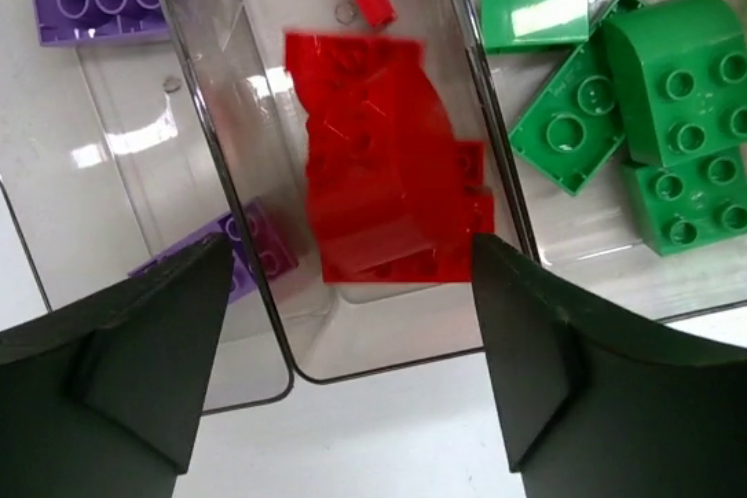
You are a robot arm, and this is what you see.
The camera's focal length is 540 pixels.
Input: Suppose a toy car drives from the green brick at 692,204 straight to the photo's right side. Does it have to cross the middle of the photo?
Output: No
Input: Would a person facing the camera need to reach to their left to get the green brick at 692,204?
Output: Yes
